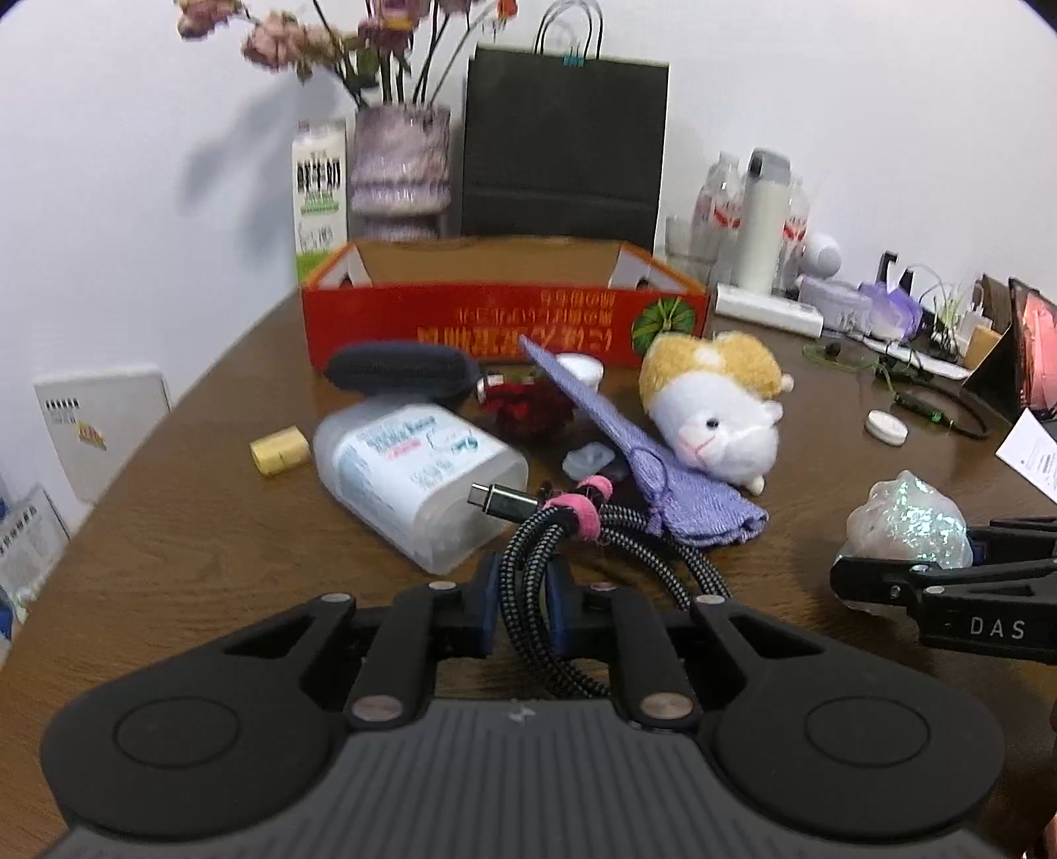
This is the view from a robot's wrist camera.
(1) Does the translucent wipes container at (x=401, y=463) measure less than 30 mm in width? Reply YES or NO.
Solution: NO
(2) If the robot picked up the orange box at (x=600, y=299), which way would it have to carry it in the image to reach the translucent wipes container at (x=401, y=463), down or up?
Solution: down
(3) With the pale yellow block at (x=284, y=448) as the reference, is the plush hamster to its left or right in the image?
Solution: right
(4) Direction check: does moving the orange box at (x=600, y=299) to the pale yellow block at (x=284, y=448) mean going left or right in the image?
Solution: left
(5) Which horizontal direction does the plush hamster take toward the translucent wipes container at (x=401, y=463) in this image, right or left?
Solution: left
(6) With the orange box at (x=600, y=299) as the reference, is the pale yellow block at (x=284, y=448) down or up on screen?
Solution: down
(7) Seen from the camera, does the translucent wipes container at (x=401, y=463) appear farther or closer than the orange box at (x=600, y=299)?
Solution: closer
